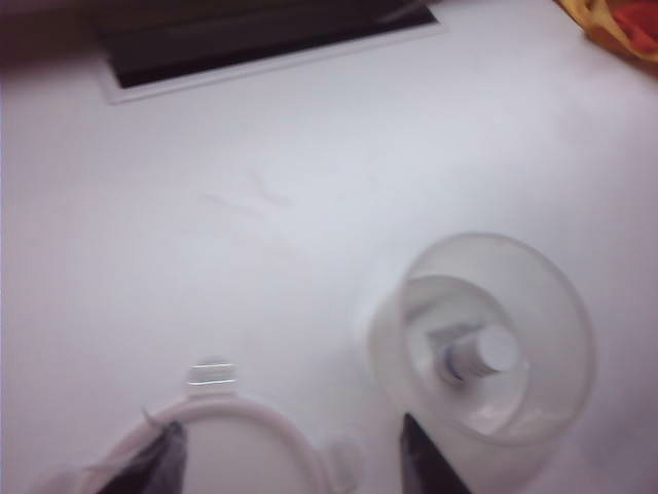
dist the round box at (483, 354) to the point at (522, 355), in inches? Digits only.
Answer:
4.2
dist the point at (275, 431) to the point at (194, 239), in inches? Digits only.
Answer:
6.3
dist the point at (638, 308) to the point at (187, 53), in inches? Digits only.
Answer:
19.9
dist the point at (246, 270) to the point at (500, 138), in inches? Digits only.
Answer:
12.5
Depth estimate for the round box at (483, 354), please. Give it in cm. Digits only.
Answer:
32.1
